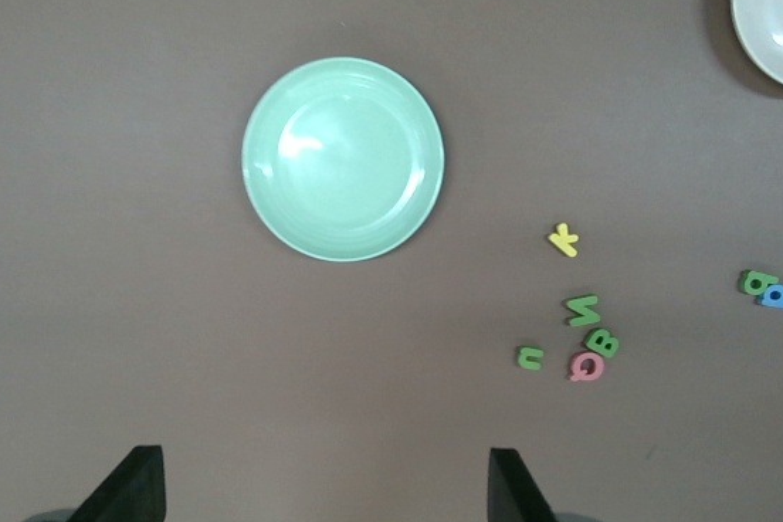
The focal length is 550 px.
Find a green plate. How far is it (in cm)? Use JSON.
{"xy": [342, 143], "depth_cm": 56.3}
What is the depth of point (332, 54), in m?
0.552
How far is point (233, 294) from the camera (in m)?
0.601
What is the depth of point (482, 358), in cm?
60.3
